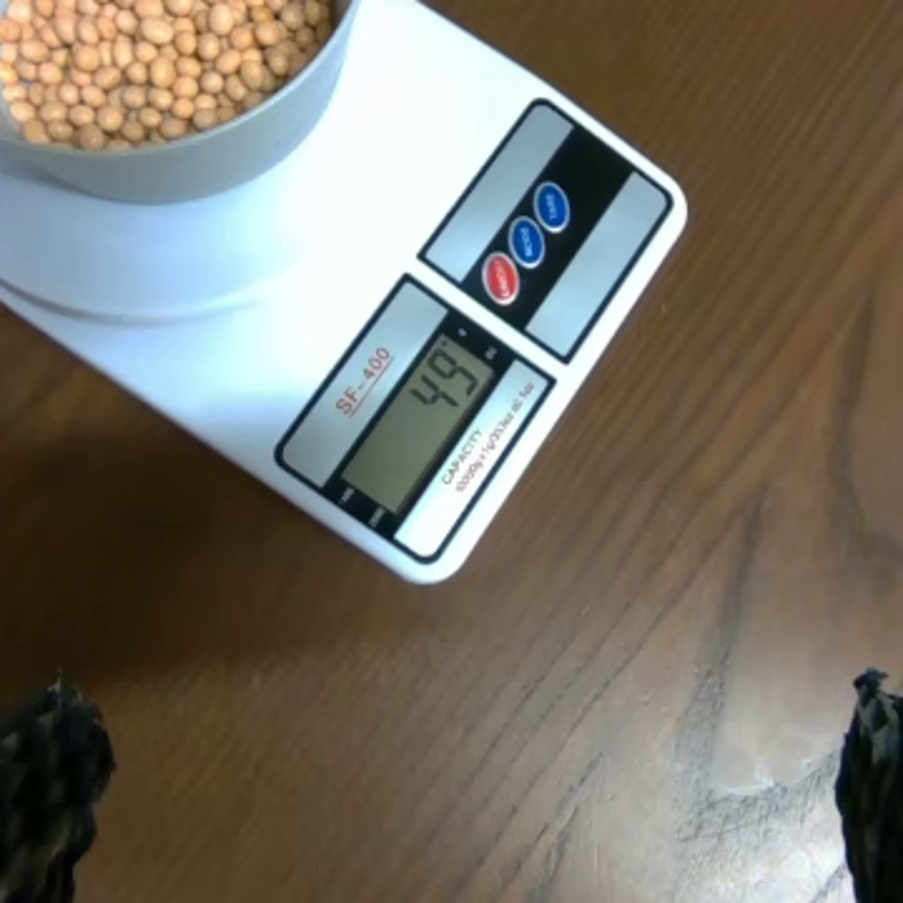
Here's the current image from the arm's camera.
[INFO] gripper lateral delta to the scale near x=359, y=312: Left by 0.03 meters.
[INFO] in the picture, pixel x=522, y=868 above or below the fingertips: Below.
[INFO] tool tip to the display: 0.15 meters.
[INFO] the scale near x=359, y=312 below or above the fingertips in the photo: Above.
